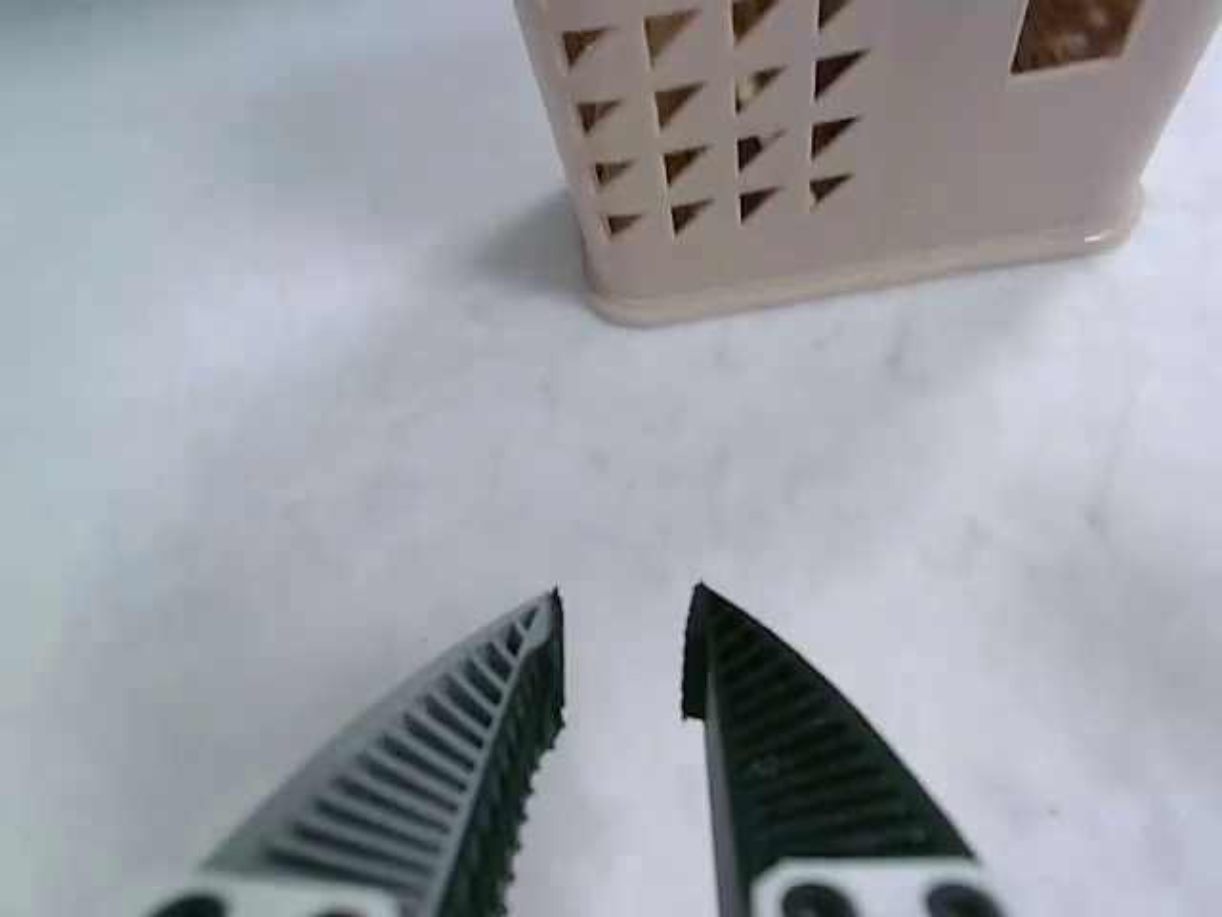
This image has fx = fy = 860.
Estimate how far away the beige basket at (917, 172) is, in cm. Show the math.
Real size: about 13.1 cm
Edges: (562, 163), (1146, 163)
Size in pixels = 1146 - 562 = 584 px
Distance = focal length * real size / size in pixels = 860 * 13.1 / 584 = 19.3 cm
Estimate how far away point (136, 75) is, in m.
0.32
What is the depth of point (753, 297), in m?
0.21
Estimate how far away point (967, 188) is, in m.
0.19
